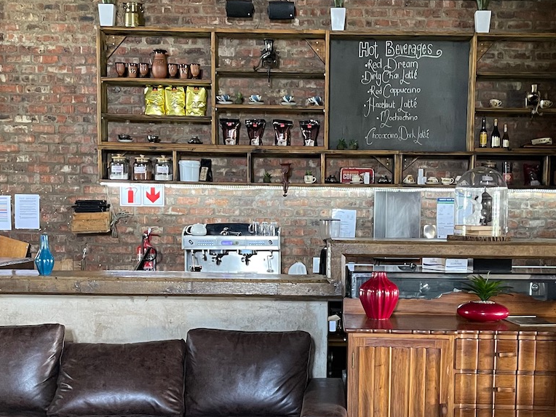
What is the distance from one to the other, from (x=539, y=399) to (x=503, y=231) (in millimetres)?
1051

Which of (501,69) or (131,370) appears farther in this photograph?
(501,69)

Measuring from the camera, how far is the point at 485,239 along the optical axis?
13.1ft

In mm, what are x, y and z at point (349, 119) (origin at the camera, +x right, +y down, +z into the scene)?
(644, -782, 6847)

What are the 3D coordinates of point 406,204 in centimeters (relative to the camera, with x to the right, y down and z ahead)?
(115, -3, 678)

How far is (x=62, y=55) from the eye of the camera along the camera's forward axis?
696cm

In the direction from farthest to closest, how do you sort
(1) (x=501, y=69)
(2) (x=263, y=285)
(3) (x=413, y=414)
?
(1) (x=501, y=69) → (2) (x=263, y=285) → (3) (x=413, y=414)

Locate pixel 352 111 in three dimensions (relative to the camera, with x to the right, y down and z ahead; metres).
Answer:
(0.67, -0.85, 6.84)

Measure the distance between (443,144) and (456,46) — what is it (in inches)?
33.8

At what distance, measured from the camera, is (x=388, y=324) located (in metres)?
3.58

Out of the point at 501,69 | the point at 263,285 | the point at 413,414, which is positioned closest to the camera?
the point at 413,414

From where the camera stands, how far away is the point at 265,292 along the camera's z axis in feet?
13.6

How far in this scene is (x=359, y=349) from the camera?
11.4 feet

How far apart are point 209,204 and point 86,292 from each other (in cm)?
278

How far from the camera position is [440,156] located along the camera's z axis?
22.0ft

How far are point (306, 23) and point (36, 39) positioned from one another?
7.82 ft

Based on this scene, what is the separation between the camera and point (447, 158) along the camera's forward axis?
6.84m

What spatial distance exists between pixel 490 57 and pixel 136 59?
3.16 m

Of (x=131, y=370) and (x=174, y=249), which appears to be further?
(x=174, y=249)

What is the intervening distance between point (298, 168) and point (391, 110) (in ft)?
3.20

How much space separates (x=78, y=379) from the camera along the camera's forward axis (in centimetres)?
384

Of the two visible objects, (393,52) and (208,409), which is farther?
(393,52)

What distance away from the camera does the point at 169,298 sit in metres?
4.29
